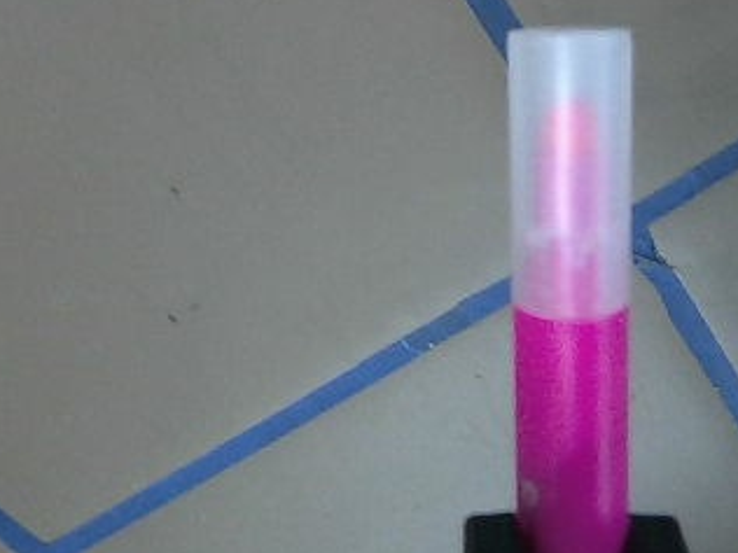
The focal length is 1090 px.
Measure the spot at (54, 514) to the spot at (648, 337), straight line. Report lengths in inches. Tell me briefly.
Answer: The spot at (54, 514) and the spot at (648, 337) are 8.5 inches apart.
Give me the depth of the spot at (173, 40). Report lengths in inches. Tell me briefly.
Answer: From where the picture was taken, the spot at (173, 40) is about 12.1 inches away.
What's the camera depth reading for the spot at (54, 514) in inches? Tell me briefly.
Answer: Measured from the camera, the spot at (54, 514) is 15.8 inches away.
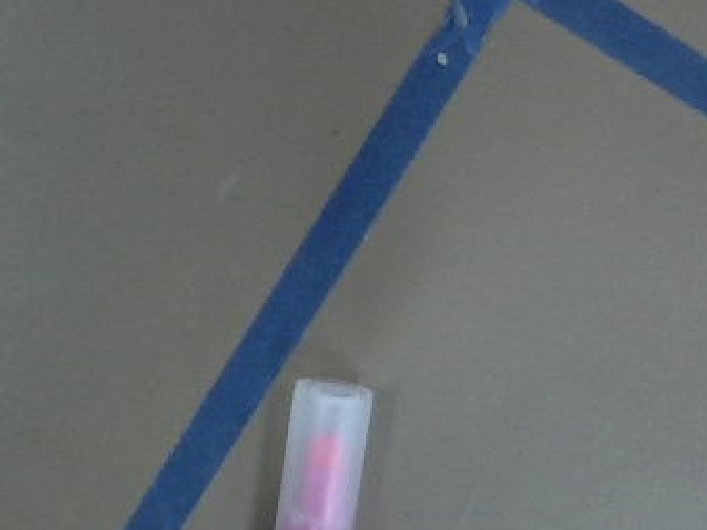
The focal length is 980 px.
Measure the spot at (432, 495) to the spot at (503, 110), straight line. Report lengths in inches. Tell me briefly.
Answer: The spot at (432, 495) and the spot at (503, 110) are 3.1 inches apart.
Give me the depth of the spot at (417, 297). Report lengths in inches. Tell me briefly.
Answer: From where the picture was taken, the spot at (417, 297) is about 7.8 inches away.
What's the camera depth reading for the spot at (257, 470) in inches? Tell me briefly.
Answer: Measured from the camera, the spot at (257, 470) is 7.8 inches away.
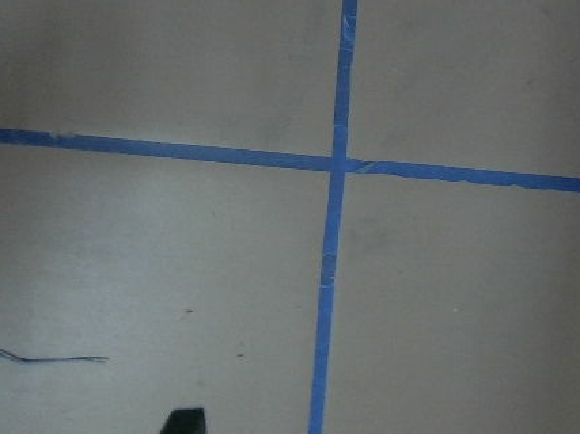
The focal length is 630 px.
Measure the spot at (478, 98) to the spot at (211, 170), straight line. Report lengths in inches. Tell me briefly.
Answer: The spot at (478, 98) and the spot at (211, 170) are 7.3 inches apart.
Give me the depth of the spot at (478, 98). Report lengths in inches. Tell me briefly.
Answer: From where the picture was taken, the spot at (478, 98) is about 16.2 inches away.
What's the camera depth reading for the spot at (211, 170) in inches? Tell me briefly.
Answer: Measured from the camera, the spot at (211, 170) is 16.9 inches away.
